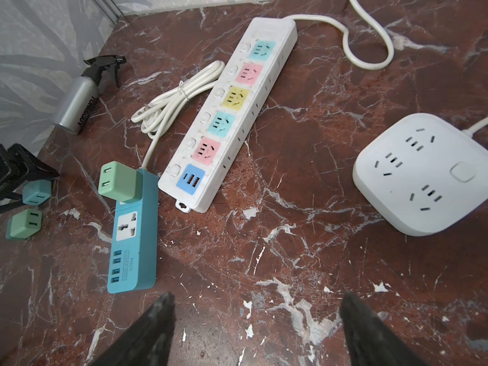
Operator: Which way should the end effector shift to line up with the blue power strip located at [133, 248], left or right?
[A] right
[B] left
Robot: B
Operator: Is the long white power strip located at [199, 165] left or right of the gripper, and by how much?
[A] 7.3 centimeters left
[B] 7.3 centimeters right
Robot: A
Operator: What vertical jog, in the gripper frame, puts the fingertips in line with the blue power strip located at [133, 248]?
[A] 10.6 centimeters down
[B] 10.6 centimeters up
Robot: A
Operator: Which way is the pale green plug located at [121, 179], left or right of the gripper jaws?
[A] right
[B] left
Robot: B
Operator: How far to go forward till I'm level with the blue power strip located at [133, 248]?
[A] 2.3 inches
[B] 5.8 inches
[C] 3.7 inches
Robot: B
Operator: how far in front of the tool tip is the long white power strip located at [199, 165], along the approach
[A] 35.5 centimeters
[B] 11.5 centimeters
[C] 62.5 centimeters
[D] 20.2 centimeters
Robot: D
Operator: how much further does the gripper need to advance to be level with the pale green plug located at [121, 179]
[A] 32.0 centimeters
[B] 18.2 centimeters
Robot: B
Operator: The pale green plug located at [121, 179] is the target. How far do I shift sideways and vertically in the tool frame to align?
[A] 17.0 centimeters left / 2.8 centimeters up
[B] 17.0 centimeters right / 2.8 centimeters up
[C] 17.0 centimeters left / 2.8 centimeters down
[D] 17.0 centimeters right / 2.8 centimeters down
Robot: C
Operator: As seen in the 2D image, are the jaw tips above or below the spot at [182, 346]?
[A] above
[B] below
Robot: A
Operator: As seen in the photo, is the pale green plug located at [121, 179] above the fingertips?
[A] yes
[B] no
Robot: A
